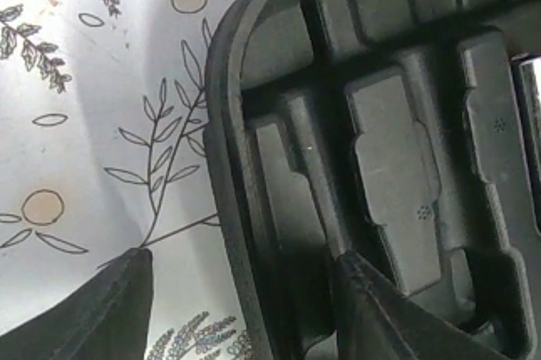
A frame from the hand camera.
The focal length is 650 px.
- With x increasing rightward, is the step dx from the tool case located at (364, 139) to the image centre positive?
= no
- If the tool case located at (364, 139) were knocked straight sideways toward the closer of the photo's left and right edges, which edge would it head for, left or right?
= right
